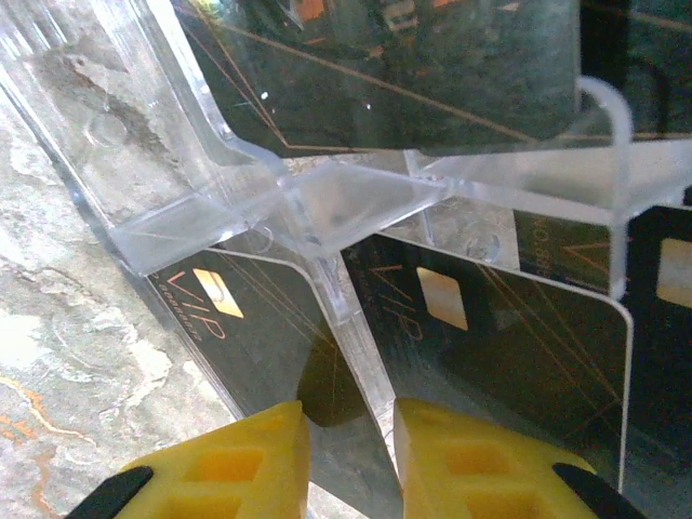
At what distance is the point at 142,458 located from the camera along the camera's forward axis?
0.067 meters

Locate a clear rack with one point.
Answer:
(324, 205)

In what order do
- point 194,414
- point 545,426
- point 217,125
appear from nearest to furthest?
point 545,426
point 217,125
point 194,414

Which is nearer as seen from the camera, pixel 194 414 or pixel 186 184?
pixel 186 184

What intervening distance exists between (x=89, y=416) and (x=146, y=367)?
18 millimetres

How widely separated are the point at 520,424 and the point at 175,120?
0.088 meters

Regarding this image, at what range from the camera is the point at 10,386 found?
0.307ft

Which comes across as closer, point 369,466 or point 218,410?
point 369,466

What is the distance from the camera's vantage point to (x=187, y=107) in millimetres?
87

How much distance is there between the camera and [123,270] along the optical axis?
95 millimetres

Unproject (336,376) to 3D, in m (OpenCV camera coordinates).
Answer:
(-0.002, 0.021, 0.076)

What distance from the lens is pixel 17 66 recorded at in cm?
7.4

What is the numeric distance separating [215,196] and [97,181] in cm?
2.3

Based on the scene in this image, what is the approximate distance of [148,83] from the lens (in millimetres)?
83

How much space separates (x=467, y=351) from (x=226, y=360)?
5.9 cm

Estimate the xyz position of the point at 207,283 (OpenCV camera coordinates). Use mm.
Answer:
(-29, 5, 86)

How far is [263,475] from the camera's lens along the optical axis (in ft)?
0.205

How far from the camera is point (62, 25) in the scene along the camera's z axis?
0.074 m
